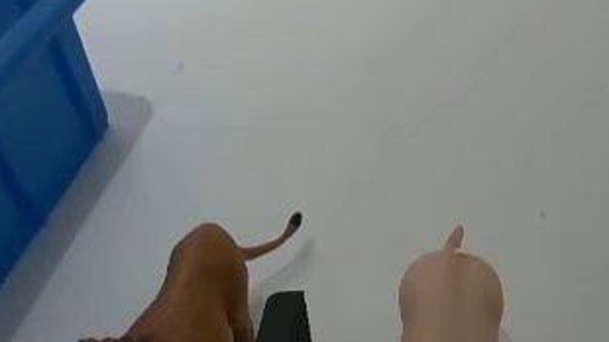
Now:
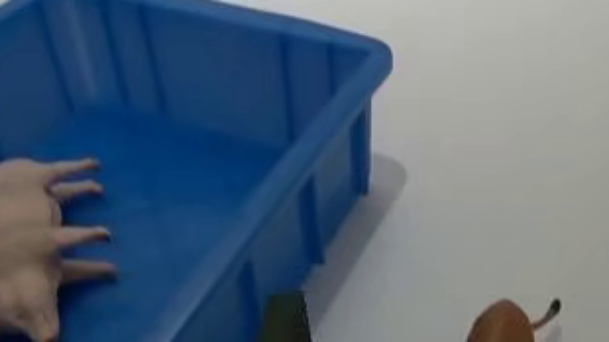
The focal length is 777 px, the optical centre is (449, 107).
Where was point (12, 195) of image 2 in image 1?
out of view
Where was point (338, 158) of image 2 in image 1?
[37, 102]
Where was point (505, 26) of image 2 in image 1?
out of view
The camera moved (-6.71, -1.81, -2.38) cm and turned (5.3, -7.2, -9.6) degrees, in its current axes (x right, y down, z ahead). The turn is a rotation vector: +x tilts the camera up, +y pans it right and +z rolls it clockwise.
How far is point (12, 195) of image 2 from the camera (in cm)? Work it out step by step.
Same point in image 1: out of view, so can't triangulate
Estimated depth ~ 30.3 cm
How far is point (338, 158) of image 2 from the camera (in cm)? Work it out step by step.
Same point in image 1: (37, 102)
Lens distortion: small
Corrected for the turn = (37, 102) rotated by (-5.3, 7.2, 9.6) degrees = (155, 115)
Parallax in x = 155 - 338 = -183 px
Pixels from centre = 155 - 449 = -294 px
Depth = (focal length * move right - pixels from centre * move ahead) / parallax = (777 * (-6.71) - (-294) * (-2.38)) / (-183) = (-5213.67 - 699.72) / (-183) = -5913.39 / (-183) = 32.3 cm
